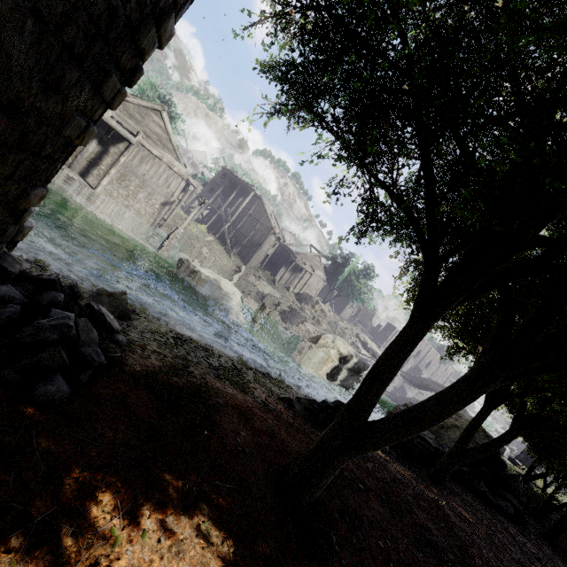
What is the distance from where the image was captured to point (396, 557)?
4.82 metres

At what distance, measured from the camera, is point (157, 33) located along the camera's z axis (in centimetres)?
423

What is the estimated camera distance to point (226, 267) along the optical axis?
112ft

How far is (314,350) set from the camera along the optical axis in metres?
23.5

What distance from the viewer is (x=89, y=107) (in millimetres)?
4105

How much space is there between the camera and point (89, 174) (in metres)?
22.8

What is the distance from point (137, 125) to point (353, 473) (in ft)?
90.1

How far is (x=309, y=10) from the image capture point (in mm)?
4191

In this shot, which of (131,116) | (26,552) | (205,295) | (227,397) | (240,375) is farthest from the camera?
(131,116)

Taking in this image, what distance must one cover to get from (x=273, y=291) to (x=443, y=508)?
32.4m

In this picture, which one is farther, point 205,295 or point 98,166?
point 98,166

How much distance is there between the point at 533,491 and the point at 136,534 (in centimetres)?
3787

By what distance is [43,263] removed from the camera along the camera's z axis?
27.3 ft

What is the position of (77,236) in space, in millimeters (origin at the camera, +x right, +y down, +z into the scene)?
(-10762, -2430, 14812)

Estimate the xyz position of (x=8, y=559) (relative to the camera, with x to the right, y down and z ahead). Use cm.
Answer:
(-191, 192, 197)

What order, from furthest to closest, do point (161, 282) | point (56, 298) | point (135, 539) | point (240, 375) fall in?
point (161, 282)
point (240, 375)
point (56, 298)
point (135, 539)

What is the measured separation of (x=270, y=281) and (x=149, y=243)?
21.4 meters

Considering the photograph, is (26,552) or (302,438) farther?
(302,438)

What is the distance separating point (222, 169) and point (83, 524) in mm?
44026

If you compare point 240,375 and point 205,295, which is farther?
point 205,295

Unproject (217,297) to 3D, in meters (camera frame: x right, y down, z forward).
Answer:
(-4.69, 0.97, 20.12)

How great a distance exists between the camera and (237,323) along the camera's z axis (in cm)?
2078

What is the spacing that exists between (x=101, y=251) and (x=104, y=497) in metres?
15.4
